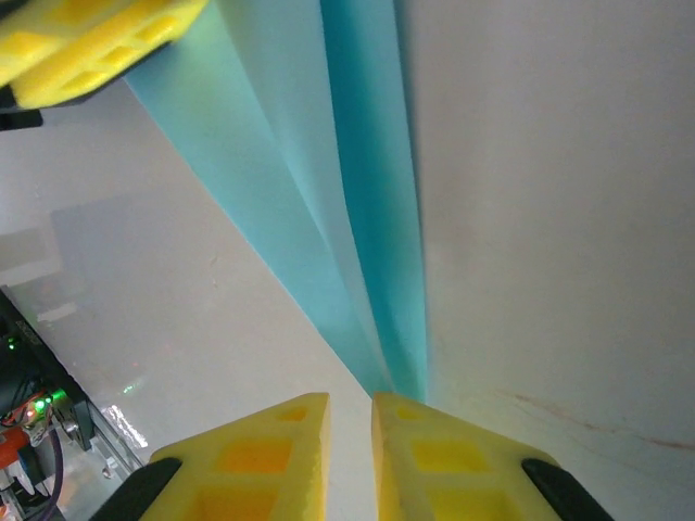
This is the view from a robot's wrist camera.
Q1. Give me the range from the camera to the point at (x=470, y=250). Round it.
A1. 8 centimeters

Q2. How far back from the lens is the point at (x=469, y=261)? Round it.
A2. 8 centimeters

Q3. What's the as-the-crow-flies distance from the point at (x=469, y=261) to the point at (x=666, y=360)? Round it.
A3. 3 centimeters

